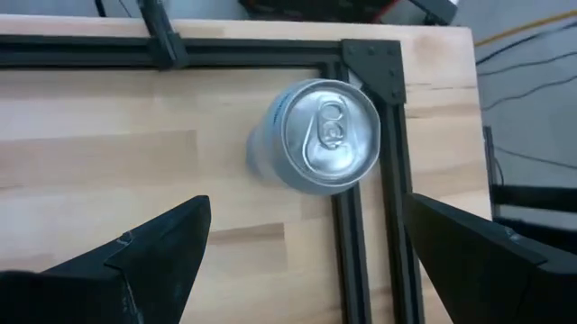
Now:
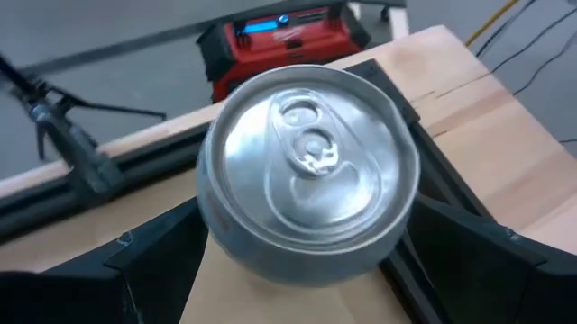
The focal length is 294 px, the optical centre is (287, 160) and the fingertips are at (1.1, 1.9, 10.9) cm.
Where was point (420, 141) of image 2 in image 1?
[397, 118]
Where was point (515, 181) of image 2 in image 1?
[441, 169]
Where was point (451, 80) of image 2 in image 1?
[446, 80]
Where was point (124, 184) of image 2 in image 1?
[186, 63]
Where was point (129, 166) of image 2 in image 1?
[192, 50]
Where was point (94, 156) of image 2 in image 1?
[170, 27]
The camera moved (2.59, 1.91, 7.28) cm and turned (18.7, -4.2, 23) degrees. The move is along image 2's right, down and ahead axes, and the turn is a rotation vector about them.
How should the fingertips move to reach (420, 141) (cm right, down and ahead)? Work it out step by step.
Match in image 1: (397, 118)
Lens distortion: small, but the shift is too small to rely on once the turn is undone
Depth by eye ~ 20.6 cm
Right of the camera = (x - centre x) * depth / focal length = (420 - 287) * 20.6 / 294 = 9.3 cm
Down from the camera = (y - centre y) * depth / focal length = (141 - 160) * 20.6 / 294 = -1.3 cm
From the fingertips = (right, down, depth) - fingertips = (9.3, -1.3, 20.6) - (1.1, 1.9, 10.9) = (8.2, -3.2, 9.7) cm
If I closed now, would that point be between the fingertips? no
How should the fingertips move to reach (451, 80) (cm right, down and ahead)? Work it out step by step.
Match in image 1: (446, 80)
Lens distortion: small
Without the rotation = (446, 80) rotated by (-18.7, 4.2, -23) degrees = (438, 116)
Shift in y = 116 - 80 = 36 px
Pixels from centre = 116 - 160 = -44 px
Depth = (focal length * move down - pixels from centre * move ahead) / shift = (294 * 1.91 - (-44) * 7.28) / 36 = (561.54 - (-320.32)) / 36 = 881.86 / 36 = 24.5 cm
Right of the camera ~ 13.8 cm
Down from the camera ~ -6.8 cm
From the fingertips = (right, down, depth) - fingertips = (13.8, -6.8, 24.5) - (1.1, 1.9, 10.9) = (12.7, -8.7, 13.6) cm
If I closed now, would that point be between the fingertips? no
